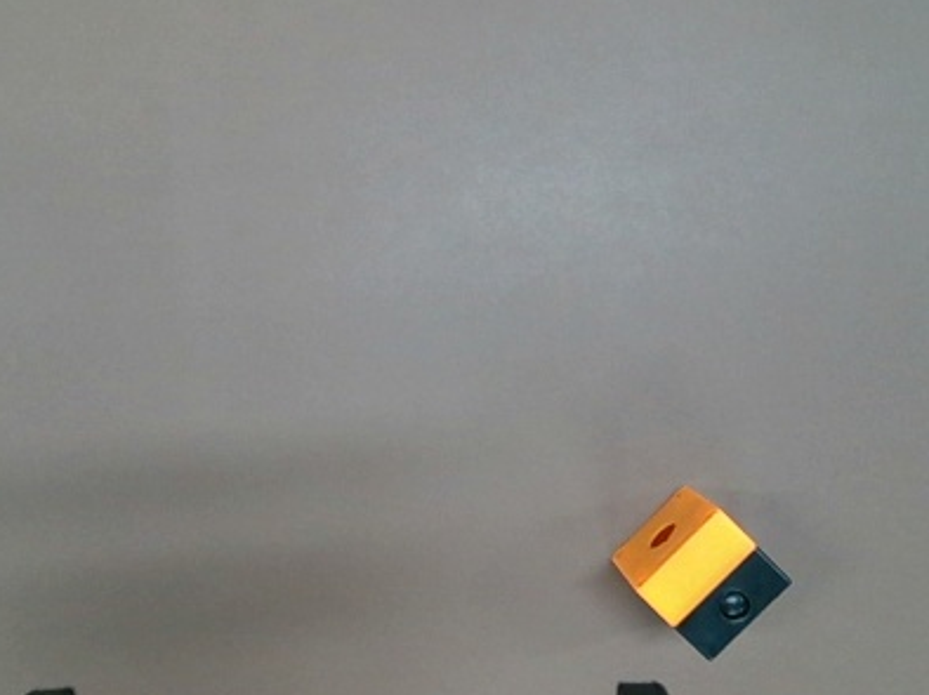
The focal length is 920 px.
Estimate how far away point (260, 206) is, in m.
0.608
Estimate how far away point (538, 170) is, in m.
0.606
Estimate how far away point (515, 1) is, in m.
0.596
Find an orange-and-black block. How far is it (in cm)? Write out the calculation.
Location: (694, 564)
Endpoints: (649, 520), (750, 621)
Span in the image = sqrt((750 - 649)^2 + (621 - 520)^2) = 143 px
Real span ≈ 9.0 cm
Depth = focal length * real span / span in the image = 920 * 9.0 / 143 = 57.9 cm
